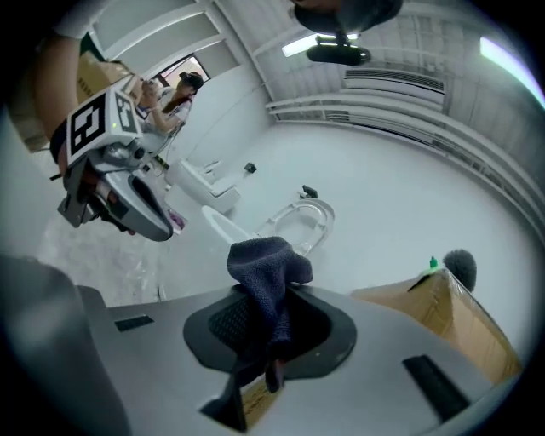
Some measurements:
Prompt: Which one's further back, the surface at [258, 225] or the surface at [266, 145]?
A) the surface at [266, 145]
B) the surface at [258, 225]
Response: A

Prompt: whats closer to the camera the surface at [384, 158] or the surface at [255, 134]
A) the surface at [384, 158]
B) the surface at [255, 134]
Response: A

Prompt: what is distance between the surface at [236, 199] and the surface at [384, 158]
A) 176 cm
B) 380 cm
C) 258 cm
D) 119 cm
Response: A

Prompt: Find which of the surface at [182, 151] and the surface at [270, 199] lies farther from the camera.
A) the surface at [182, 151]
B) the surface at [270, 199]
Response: A

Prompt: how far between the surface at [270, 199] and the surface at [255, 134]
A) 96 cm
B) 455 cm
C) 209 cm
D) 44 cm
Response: C

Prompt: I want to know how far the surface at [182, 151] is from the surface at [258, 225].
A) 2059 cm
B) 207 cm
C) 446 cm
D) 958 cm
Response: B

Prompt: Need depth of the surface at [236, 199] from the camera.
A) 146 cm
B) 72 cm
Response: A

